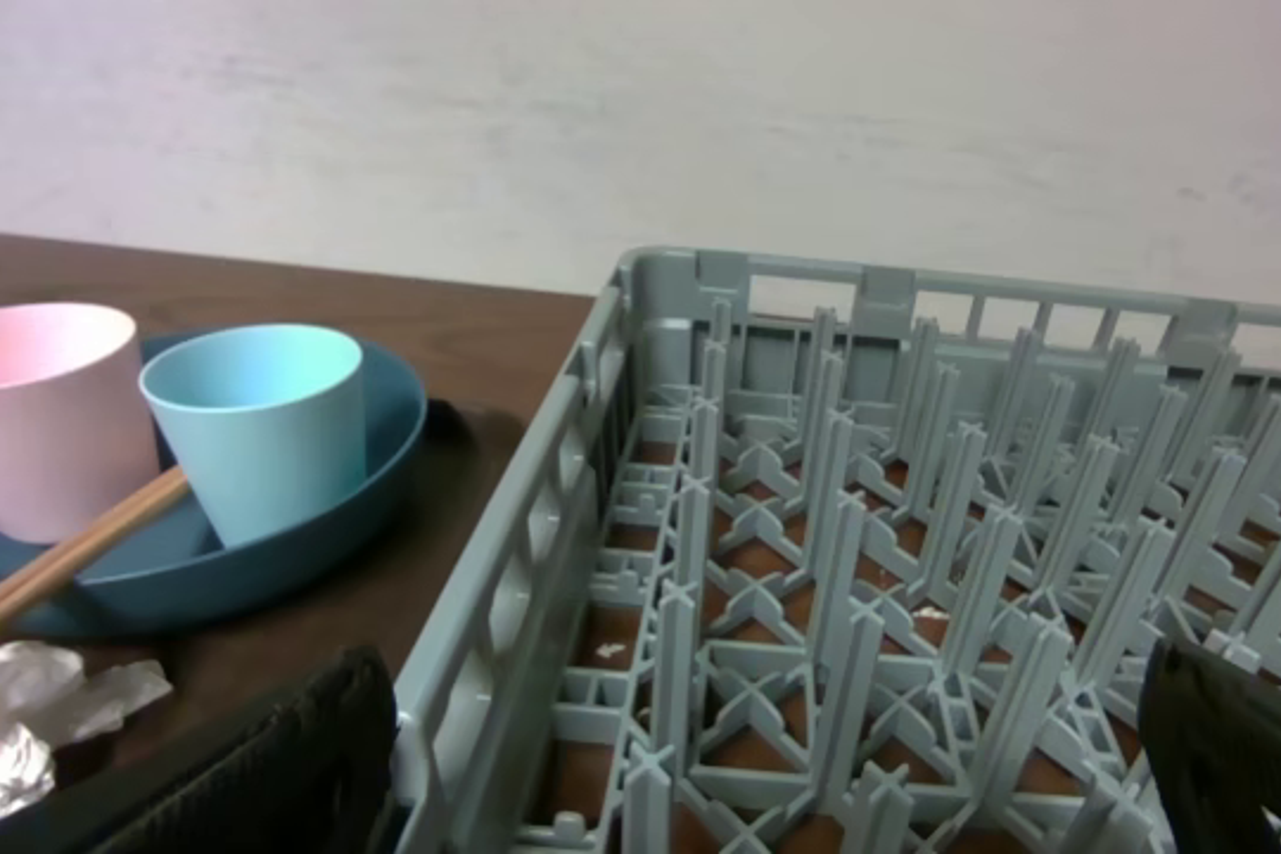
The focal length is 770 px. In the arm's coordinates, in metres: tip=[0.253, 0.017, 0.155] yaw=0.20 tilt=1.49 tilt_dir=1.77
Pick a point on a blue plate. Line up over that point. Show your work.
Blue plate: at (169, 582)
Spot straight below the gripper: below the picture
Error right in the picture ≈ -0.194 m
Error up in the picture ≈ 0.134 m
Picture right, in the arm's axes = (cos(yaw), sin(yaw)) = (cos(0.20), sin(0.20)) = (0.980, 0.199)
Picture up, in the arm's axes = (-sin(yaw), cos(yaw)) = (-0.199, 0.980)
Move = error right × picture right + error up × picture up = -0.194 × (0.980, 0.199) + 0.134 × (-0.199, 0.980) = (-0.217, 0.093) m
New position = tip + move = (0.253, 0.017) + (-0.217, 0.093) = (0.036, 0.110) m
Distance to move = √((-0.217)² + 0.093²) = 0.236 m
Already lined up (within 0.02 m)? 0.236 ≥ 0.02, so no
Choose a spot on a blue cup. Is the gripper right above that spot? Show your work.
Blue cup: at (252, 387)
Spot straight below the gripper: below the picture
Error right in the picture ≈ -0.207 m
Error up in the picture ≈ 0.222 m
Picture right, in the arm's axes = (cos(yaw), sin(yaw)) = (cos(0.20), sin(0.20)) = (0.980, 0.199)
Picture up, in the arm's axes = (-sin(yaw), cos(yaw)) = (-0.199, 0.980)
Move = error right × picture right + error up × picture up = -0.207 × (0.980, 0.199) + 0.222 × (-0.199, 0.980) = (-0.247, 0.176) m
New position = tip + move = (0.253, 0.017) + (-0.247, 0.176) = (0.006, 0.193) m
Distance to move = √((-0.247)² + 0.176²) = 0.303 m
Lined up (within 0.02 m)? 0.303 ≥ 0.02, so no
